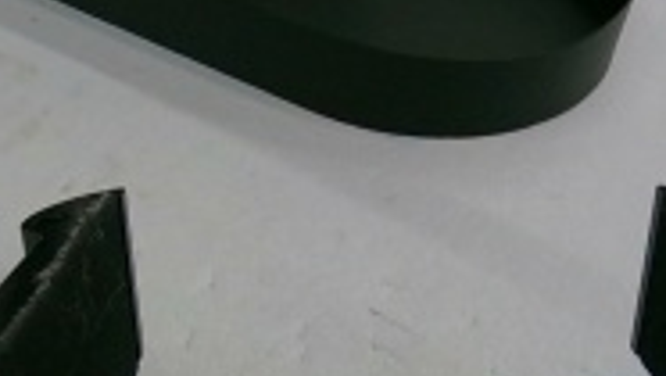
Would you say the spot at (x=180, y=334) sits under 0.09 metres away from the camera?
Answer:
no
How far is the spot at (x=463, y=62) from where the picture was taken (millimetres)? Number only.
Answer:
236
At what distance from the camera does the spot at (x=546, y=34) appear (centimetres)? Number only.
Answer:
31
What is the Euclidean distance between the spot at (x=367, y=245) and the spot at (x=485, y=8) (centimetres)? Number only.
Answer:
14
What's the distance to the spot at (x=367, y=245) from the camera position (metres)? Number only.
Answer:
0.22
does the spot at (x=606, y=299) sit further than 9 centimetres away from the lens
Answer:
yes
